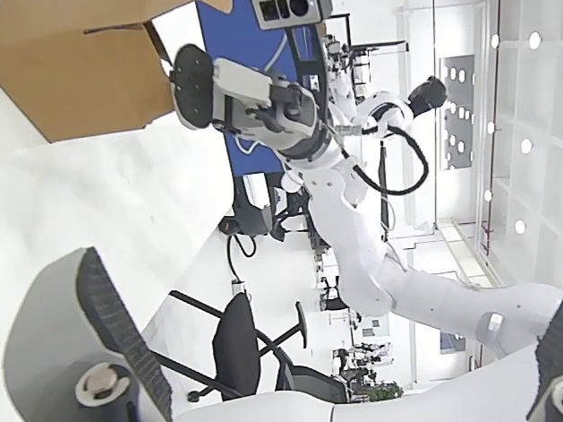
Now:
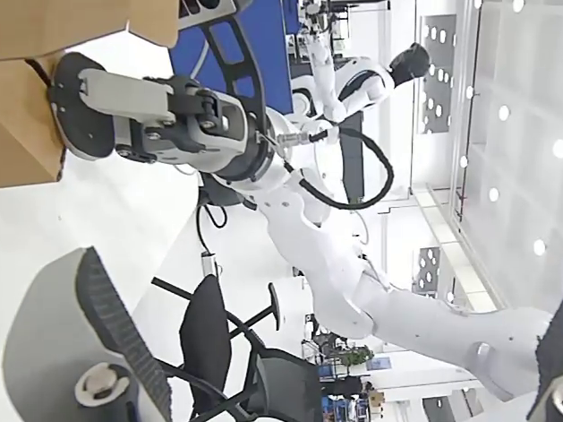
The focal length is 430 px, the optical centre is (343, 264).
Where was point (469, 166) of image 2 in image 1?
[494, 199]
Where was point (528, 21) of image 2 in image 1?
[546, 57]
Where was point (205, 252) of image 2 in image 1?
[235, 279]
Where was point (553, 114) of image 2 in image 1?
out of view
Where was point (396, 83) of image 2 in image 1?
[415, 114]
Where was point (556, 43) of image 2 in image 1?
out of view
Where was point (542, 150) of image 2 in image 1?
out of view
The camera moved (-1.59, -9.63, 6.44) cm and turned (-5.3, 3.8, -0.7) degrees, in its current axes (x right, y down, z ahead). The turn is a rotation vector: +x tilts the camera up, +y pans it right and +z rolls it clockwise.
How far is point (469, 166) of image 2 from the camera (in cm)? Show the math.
Same point in image 1: (494, 199)
Lens distortion: small
Without the rotation = (494, 199) rotated by (5.3, -3.8, 0.7) degrees = (466, 161)
Parallax in y = 161 - 166 = -5 px, too small to triangulate
Depth: about 683.1 cm
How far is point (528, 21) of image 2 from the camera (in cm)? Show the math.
Same point in image 1: (546, 57)
Lens distortion: too large to triangulate
Depth: about 530.1 cm
